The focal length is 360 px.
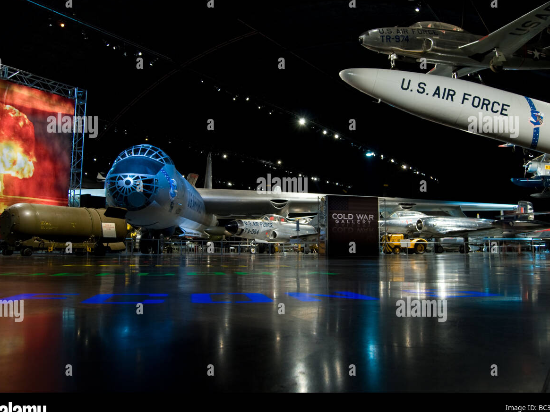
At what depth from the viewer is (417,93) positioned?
6.84 meters

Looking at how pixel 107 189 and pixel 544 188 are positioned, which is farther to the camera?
pixel 544 188

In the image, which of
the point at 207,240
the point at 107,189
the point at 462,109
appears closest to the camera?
the point at 462,109

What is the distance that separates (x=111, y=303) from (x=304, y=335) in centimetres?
231

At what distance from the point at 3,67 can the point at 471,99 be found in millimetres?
26762

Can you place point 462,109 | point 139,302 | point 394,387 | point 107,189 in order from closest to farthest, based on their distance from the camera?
point 394,387, point 139,302, point 462,109, point 107,189

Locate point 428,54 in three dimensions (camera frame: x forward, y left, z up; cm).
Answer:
(1309, -559, 552)

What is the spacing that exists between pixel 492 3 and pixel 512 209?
19788 millimetres

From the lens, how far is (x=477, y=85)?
22.8 feet

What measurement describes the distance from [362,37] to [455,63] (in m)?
3.61

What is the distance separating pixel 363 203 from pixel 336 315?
646 inches

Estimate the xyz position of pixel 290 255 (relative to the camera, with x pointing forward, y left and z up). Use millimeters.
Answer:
(24459, -1043, -3366)

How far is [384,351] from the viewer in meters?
1.97

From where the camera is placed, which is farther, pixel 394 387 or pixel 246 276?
pixel 246 276

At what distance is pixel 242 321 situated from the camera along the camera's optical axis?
9.35 ft

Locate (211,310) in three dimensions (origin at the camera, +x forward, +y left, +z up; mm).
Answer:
(3311, 575, -959)

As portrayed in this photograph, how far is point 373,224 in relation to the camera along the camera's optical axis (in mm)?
19128

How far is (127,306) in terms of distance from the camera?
3523 millimetres

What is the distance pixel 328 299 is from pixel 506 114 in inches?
218

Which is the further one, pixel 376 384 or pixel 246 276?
pixel 246 276

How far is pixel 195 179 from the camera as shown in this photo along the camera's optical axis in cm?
2249

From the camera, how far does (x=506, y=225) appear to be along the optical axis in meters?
23.7

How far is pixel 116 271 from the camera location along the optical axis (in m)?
8.71
